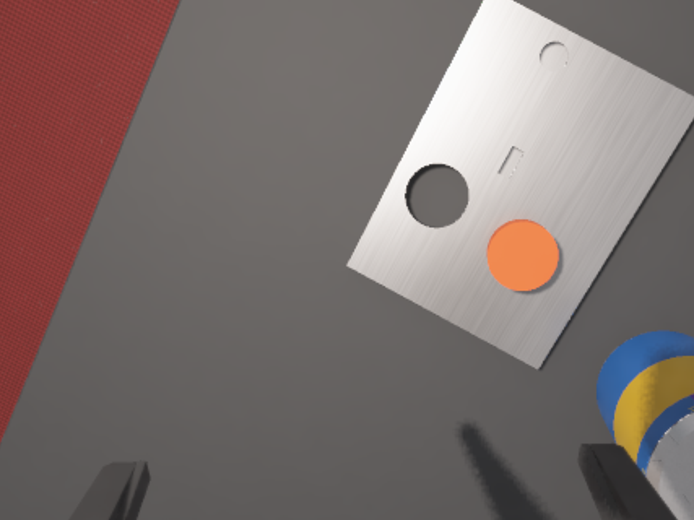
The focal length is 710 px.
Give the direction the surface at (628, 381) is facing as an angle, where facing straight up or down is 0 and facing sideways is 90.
Around 90°

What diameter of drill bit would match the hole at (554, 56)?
Around 0.6 inches

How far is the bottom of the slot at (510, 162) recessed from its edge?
Around 0.2 inches

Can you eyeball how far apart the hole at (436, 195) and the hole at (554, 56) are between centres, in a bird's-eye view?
Around 3.5 inches

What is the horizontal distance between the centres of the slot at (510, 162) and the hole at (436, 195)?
Around 1.6 inches

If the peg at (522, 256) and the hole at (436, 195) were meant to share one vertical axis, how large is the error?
Around 2.1 inches

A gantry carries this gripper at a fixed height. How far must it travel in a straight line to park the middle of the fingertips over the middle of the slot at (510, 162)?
Around 2.8 inches

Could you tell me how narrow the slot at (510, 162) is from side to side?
Around 0.3 inches

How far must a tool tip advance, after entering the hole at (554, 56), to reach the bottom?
Around 0.2 inches

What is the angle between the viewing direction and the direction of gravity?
Around 13°

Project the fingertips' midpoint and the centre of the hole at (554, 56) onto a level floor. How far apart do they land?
Around 4.9 inches

